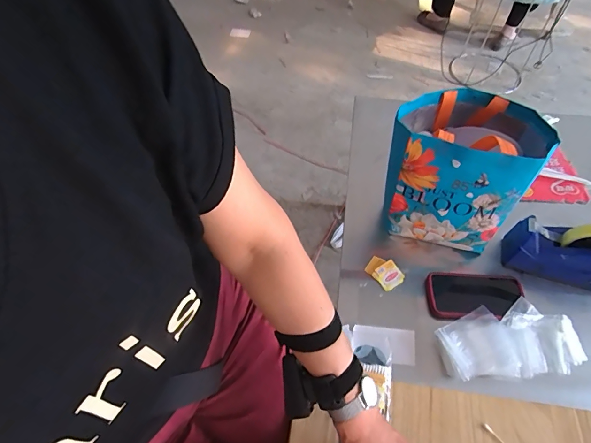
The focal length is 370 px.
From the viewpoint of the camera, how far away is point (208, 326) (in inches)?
16.78

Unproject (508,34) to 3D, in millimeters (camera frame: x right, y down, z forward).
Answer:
(1199, -1056, 2004)

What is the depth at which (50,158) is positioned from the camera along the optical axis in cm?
17.7

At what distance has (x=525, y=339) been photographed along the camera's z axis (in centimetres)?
60.2

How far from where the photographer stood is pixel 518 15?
2260 millimetres

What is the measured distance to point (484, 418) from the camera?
1.630 ft

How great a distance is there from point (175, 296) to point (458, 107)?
614 millimetres

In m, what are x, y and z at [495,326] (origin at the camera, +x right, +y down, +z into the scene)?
(0.343, 0.179, 0.609)

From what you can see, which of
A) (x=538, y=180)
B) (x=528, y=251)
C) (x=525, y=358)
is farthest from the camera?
(x=538, y=180)

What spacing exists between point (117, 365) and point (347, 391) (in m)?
0.232

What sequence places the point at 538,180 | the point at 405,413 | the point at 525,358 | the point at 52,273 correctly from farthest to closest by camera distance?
the point at 538,180 → the point at 525,358 → the point at 405,413 → the point at 52,273

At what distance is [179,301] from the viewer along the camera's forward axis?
28.8 centimetres

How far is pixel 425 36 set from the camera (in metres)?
2.174

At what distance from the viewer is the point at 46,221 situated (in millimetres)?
183

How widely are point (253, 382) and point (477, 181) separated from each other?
455mm

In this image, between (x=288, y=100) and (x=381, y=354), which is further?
(x=288, y=100)

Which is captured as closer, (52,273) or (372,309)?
(52,273)

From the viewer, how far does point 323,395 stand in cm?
39.0

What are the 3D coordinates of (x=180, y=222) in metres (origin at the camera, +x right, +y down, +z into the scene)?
(-0.089, 0.001, 0.289)

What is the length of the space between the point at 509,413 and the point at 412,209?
346mm

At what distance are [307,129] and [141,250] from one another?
5.251 feet

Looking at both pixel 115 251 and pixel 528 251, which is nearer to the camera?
pixel 115 251

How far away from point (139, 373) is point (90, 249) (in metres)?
0.132
